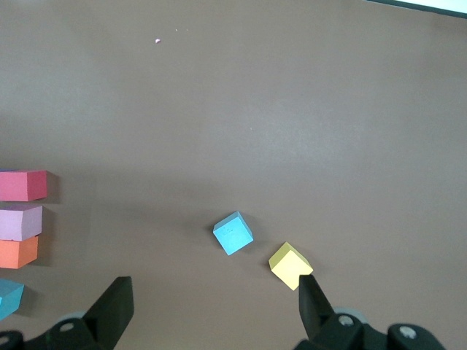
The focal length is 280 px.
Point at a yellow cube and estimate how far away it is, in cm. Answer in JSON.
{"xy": [287, 264], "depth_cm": 56.7}
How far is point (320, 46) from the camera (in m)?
0.589
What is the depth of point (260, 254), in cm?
62.8
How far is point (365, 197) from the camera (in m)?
0.613
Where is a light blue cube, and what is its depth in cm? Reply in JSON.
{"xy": [232, 232], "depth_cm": 56.8}
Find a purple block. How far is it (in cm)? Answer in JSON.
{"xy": [20, 219], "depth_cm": 56.6}
